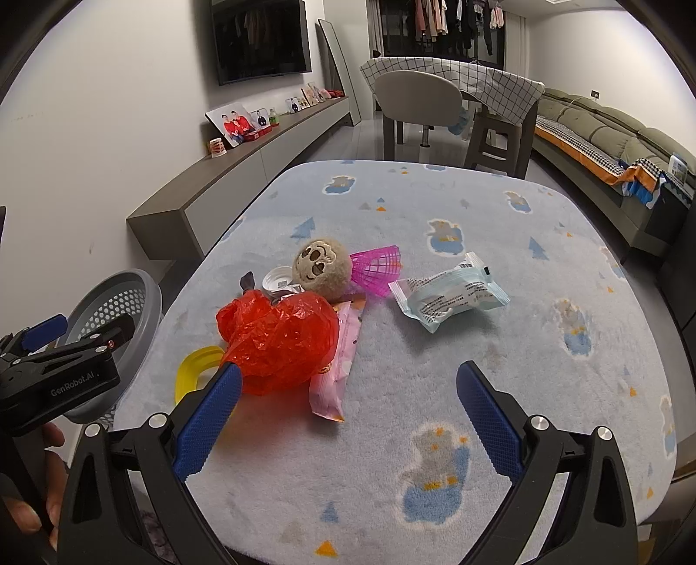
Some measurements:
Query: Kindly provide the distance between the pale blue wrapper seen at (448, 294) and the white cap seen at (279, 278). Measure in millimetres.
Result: They're about 193 mm apart.
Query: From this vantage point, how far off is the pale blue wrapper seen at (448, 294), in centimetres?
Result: I'd estimate 23.7 cm.
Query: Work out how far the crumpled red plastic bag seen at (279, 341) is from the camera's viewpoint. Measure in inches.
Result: Maybe 6.0 in.
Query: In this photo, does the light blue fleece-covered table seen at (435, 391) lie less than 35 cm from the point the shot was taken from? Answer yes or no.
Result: Yes
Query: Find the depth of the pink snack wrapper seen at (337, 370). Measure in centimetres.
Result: 20.8 cm.
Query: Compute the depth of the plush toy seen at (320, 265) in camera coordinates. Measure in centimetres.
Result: 26.0 cm or so.
